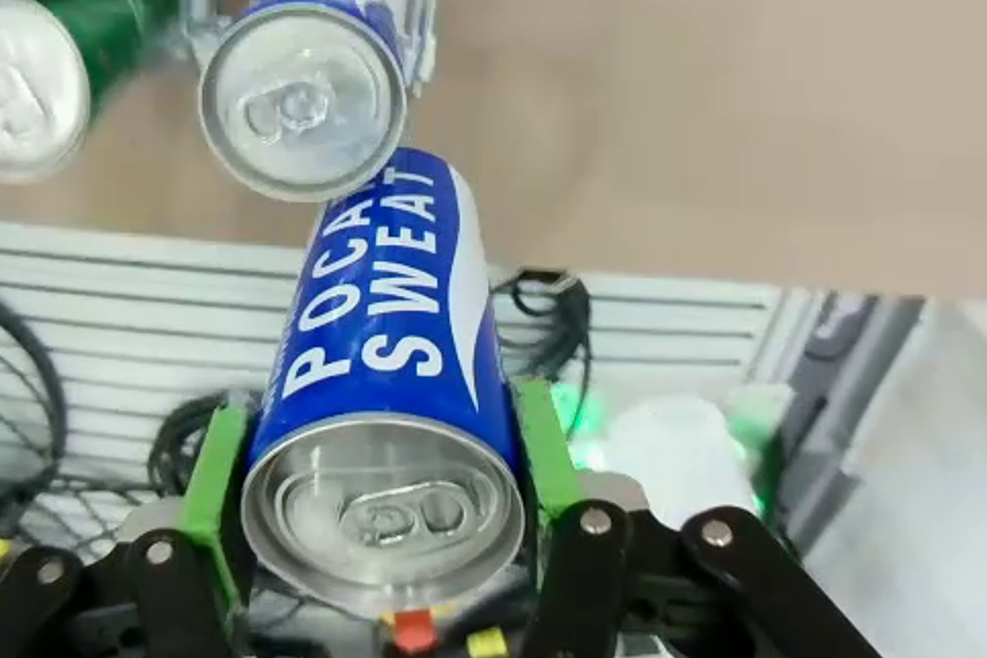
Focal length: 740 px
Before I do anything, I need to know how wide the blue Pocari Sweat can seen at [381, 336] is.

Roughly 4.4 centimetres

